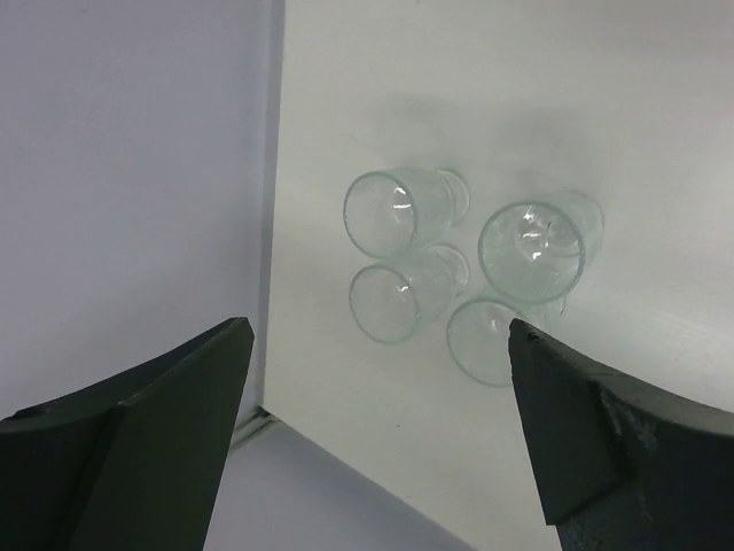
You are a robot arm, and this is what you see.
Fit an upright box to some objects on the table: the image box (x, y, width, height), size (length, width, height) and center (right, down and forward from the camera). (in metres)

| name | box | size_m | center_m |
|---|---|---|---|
| clear glass cup | [343, 168, 127, 90] | [0.063, 0.062, 0.112] | [0.042, -0.060, 0.383] |
| clear glass cup | [478, 191, 125, 113] | [0.093, 0.090, 0.033] | [0.139, -0.029, 0.373] |

